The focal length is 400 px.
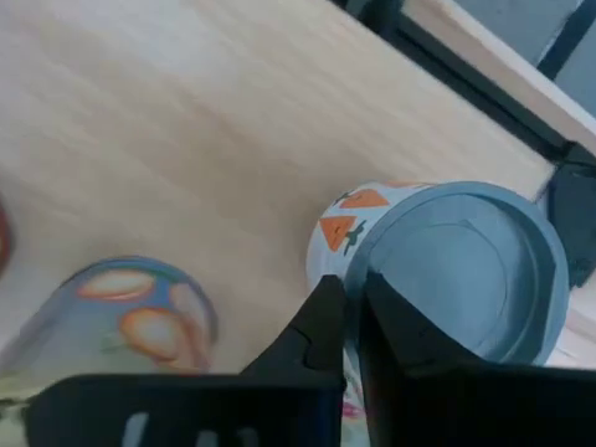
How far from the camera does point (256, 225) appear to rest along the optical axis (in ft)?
0.56

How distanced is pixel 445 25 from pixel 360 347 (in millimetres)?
154

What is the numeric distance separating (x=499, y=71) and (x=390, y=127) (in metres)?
0.06

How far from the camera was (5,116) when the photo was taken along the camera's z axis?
0.475 ft

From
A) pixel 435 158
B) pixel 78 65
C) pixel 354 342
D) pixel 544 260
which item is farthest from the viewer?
pixel 435 158

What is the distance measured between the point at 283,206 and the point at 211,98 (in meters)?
0.05

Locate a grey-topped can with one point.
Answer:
(461, 268)

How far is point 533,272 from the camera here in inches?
4.81

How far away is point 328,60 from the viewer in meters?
0.16

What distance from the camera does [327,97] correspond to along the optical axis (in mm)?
163

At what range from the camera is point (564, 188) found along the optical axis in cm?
20.1

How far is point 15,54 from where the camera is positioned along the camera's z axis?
14.0 centimetres

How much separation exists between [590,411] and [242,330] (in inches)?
6.30

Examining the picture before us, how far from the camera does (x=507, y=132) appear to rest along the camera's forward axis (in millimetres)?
188

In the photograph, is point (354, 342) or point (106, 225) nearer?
point (354, 342)

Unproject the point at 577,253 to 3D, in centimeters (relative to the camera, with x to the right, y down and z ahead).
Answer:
(14.8, 1.6, 21.1)

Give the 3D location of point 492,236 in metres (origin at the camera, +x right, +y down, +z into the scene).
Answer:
(0.057, 0.004, 0.118)

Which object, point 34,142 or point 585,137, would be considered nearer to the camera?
point 34,142
